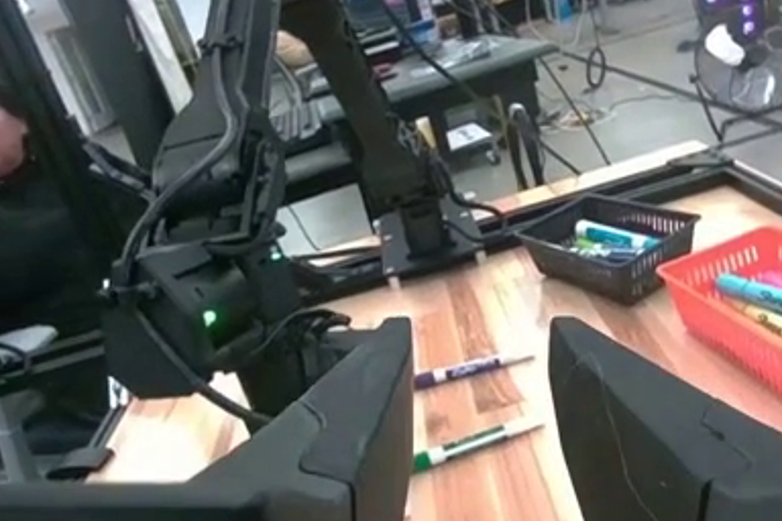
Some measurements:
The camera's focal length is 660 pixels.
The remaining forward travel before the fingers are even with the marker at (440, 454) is 0.303 m.
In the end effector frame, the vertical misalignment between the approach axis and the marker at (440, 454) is 0.277 m down.
